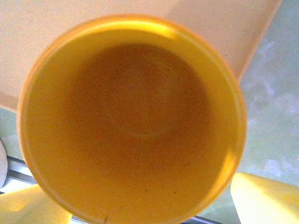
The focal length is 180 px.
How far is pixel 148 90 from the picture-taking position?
0.497 feet

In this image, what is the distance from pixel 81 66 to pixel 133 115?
78mm

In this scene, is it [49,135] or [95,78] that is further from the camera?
[95,78]

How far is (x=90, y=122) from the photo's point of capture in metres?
0.120

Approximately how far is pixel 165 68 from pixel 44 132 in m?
0.099

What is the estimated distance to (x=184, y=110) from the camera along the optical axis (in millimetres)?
149

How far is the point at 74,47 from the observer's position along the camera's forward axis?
6.2 centimetres

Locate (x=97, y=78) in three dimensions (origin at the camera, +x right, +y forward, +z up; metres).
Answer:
(-0.037, 0.126, 0.024)

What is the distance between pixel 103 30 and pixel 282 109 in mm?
169

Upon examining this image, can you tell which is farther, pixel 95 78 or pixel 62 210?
pixel 95 78

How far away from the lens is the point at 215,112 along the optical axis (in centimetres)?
8.1

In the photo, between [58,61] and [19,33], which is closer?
[58,61]

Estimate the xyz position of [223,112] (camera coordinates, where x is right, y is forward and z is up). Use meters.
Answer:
(0.029, 0.072, 0.000)

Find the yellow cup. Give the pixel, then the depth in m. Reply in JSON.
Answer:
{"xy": [136, 121], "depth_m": 0.157}

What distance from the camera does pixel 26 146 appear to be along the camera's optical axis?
0.065m

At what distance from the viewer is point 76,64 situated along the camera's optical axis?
0.077 meters

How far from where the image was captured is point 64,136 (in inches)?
3.45

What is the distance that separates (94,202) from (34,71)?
5.8 cm
